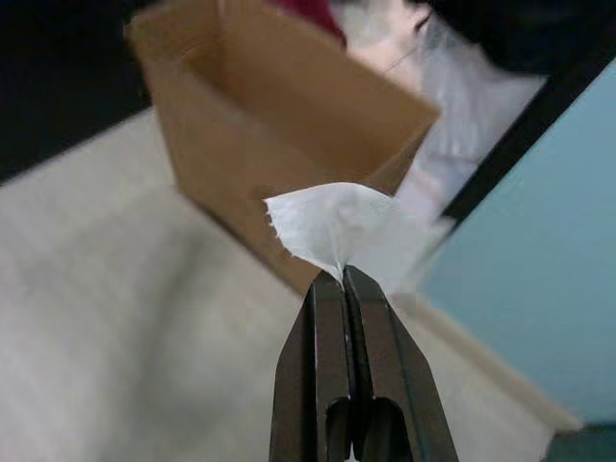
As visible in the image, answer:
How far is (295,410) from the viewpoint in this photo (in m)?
0.066

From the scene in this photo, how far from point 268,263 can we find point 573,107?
1.946 feet

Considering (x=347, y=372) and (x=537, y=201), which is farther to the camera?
(x=537, y=201)

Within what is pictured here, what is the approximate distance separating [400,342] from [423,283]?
727 millimetres

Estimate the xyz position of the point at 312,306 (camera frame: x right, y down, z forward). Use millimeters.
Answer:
(0, 17, 85)

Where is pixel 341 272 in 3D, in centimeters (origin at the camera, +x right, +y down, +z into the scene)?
(0.8, 1.2, 10.7)

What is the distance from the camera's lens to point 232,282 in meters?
0.805

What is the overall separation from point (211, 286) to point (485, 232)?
52.0 centimetres

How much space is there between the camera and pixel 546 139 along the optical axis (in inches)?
16.90

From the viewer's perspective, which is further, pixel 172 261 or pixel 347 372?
pixel 172 261

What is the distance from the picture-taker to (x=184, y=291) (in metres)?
0.778

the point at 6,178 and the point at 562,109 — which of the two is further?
the point at 6,178

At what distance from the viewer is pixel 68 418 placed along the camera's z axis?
24.69 inches

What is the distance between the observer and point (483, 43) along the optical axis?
2.237 feet

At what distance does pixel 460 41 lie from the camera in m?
0.772

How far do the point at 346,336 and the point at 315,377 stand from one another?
0.039 feet

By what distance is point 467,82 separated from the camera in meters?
0.779
